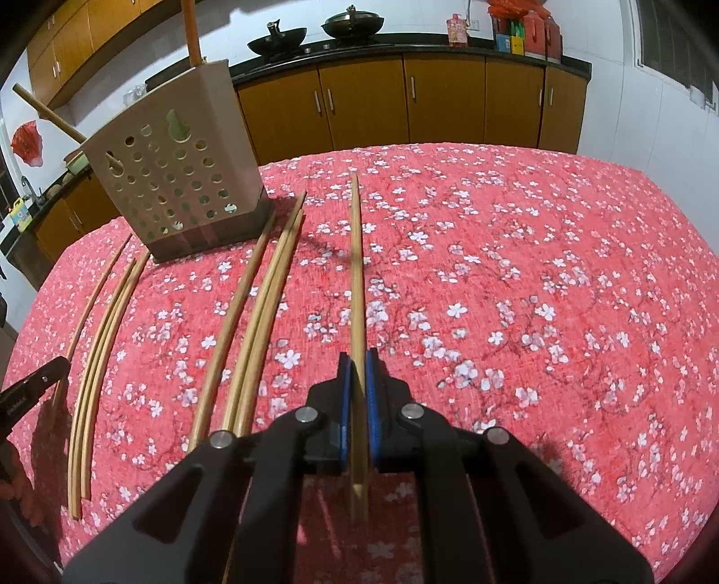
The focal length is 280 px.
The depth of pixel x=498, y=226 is 0.186 m.
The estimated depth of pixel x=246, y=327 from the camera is 0.154 m.
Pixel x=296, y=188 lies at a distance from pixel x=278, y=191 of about 0.020 m.
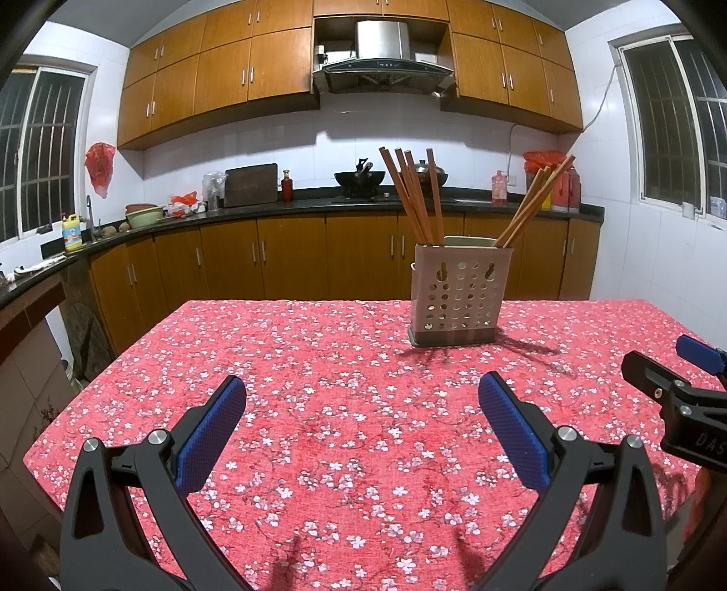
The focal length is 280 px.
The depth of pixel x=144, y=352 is 0.342 m.
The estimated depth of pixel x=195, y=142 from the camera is 1.708 m.
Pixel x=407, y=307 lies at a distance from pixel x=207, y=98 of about 1.873 m.
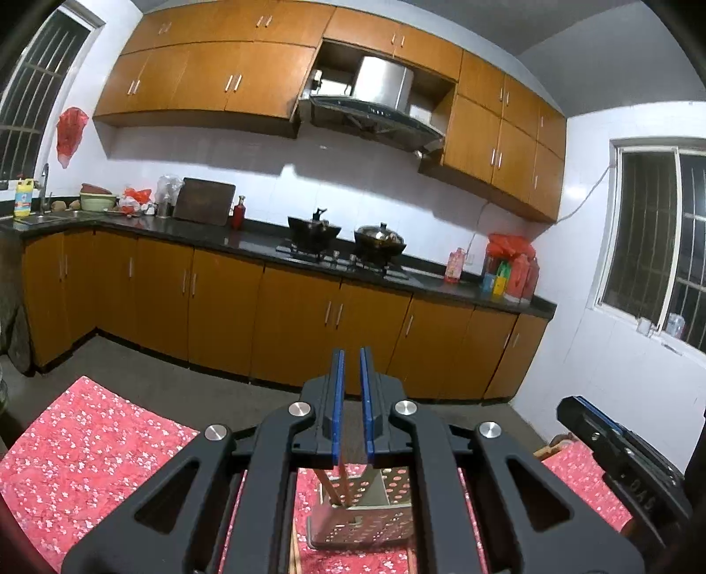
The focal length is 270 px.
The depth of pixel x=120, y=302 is 1.157 m.
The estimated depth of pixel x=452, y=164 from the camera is 1.451 m.
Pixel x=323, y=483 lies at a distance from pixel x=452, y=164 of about 1.687 m.
